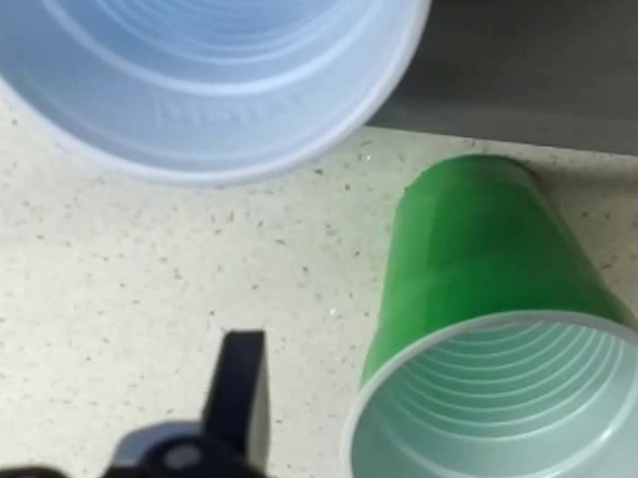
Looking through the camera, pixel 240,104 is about 8.2 in away.
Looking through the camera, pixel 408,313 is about 9.2 in away.
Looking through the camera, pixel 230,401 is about 5.1 in away.
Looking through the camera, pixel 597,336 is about 11.0 in away.
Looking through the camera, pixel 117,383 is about 14.9 in away.
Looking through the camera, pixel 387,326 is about 9.5 in away.
